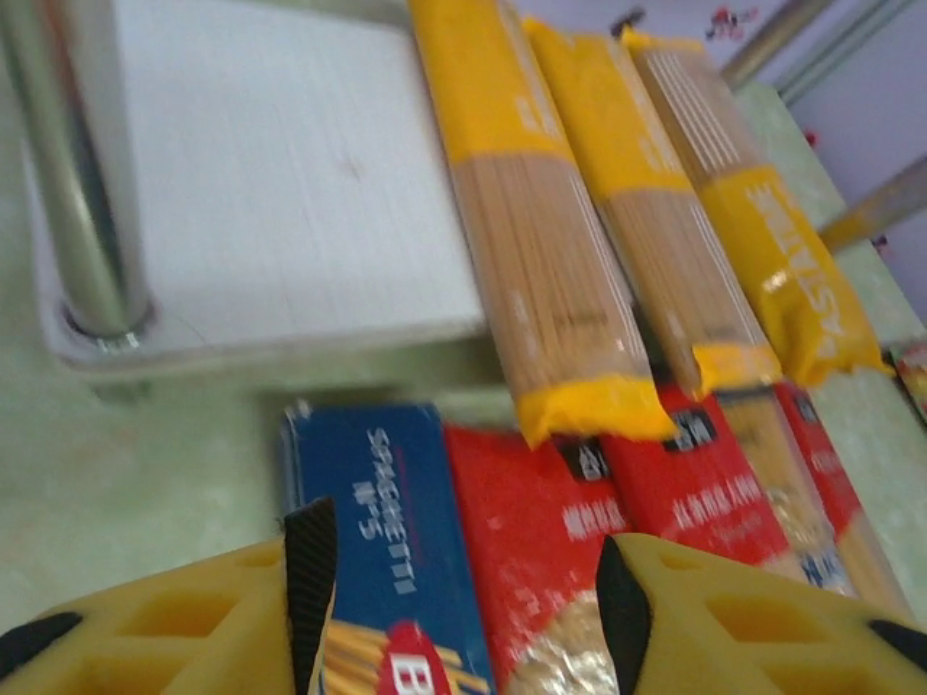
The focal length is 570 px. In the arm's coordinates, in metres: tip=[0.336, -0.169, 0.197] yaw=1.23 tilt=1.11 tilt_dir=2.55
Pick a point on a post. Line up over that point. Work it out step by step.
Post: pixel (84, 181)
Going straight down, the gripper lands at: (313, 601)
Offset right in the image: about -0.083 m
Offset up in the image: about 0.073 m
Image right, in the arm's axes = (cos(yaw), sin(yaw)) = (cos(1.23), sin(1.23)) = (0.334, 0.942)
Image up, in the arm's axes = (-sin(yaw), cos(yaw)) = (-0.942, 0.334)
Move = offset right * image right + offset up * image up = -0.083 * (0.334, 0.942) + 0.073 * (-0.942, 0.334) = (-0.096, -0.054) m
Target = tip + move = (0.336, -0.169) + (-0.096, -0.054) = (0.240, -0.223) m
Distance to move = sqrt((-0.096)^2 + (-0.054)^2) = 0.110 m
Lined up before the move (within 0.02 m)? 0.110 >= 0.02, so no
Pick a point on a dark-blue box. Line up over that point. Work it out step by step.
Dark-blue box: pixel (403, 629)
Going straight down, the gripper lands at: (313, 601)
Offset right in the image: about 0.043 m
Offset up in the image: about -0.005 m
Image right, in the arm's axes = (cos(yaw), sin(yaw)) = (cos(1.23), sin(1.23)) = (0.334, 0.942)
Image up, in the arm's axes = (-sin(yaw), cos(yaw)) = (-0.942, 0.334)
Move = offset right * image right + offset up * image up = 0.043 * (0.334, 0.942) + (-0.005) * (-0.942, 0.334) = (0.019, 0.039) m
Target = tip + move = (0.336, -0.169) + (0.019, 0.039) = (0.355, -0.130) m
Distance to move = sqrt(0.019^2 + 0.039^2) = 0.043 m
Lined up before the move (within 0.02 m)? 0.043 >= 0.02, so no
